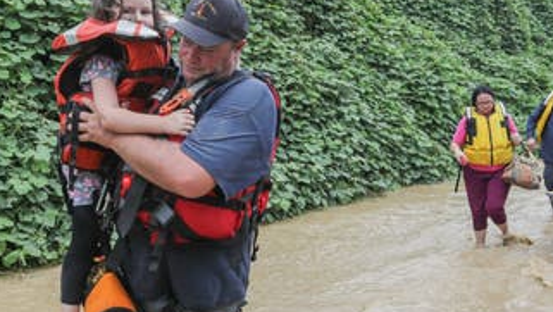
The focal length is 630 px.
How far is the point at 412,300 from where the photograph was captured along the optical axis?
529cm

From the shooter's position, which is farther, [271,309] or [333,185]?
[333,185]

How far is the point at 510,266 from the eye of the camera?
20.7 feet

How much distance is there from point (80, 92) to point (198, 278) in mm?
824

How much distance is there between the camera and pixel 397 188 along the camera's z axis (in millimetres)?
10515

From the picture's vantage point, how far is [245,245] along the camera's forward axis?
220 centimetres

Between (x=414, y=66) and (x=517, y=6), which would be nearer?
(x=414, y=66)

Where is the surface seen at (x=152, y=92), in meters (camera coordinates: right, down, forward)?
(-0.46, -0.23, 2.33)

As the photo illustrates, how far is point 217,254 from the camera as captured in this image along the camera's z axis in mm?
2097

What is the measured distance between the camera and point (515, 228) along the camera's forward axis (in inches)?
319

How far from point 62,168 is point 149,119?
0.66 meters

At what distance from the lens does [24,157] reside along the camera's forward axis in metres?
6.26

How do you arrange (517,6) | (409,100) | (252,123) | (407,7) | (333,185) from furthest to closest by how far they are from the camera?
(517,6) → (407,7) → (409,100) → (333,185) → (252,123)

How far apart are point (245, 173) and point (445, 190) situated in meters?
9.23

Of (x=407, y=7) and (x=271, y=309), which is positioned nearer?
(x=271, y=309)

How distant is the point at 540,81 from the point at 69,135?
19.4 metres

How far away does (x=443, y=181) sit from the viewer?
11.4 metres

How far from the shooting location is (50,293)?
208 inches

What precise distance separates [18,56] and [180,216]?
5758 millimetres

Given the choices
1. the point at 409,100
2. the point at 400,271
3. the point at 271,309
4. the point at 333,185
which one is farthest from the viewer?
the point at 409,100

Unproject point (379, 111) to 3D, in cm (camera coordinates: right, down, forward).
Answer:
(192, -83, 1156)

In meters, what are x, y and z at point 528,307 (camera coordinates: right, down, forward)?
(2.07, 1.24, 5.09)

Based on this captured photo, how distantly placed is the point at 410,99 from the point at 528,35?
37.9 feet
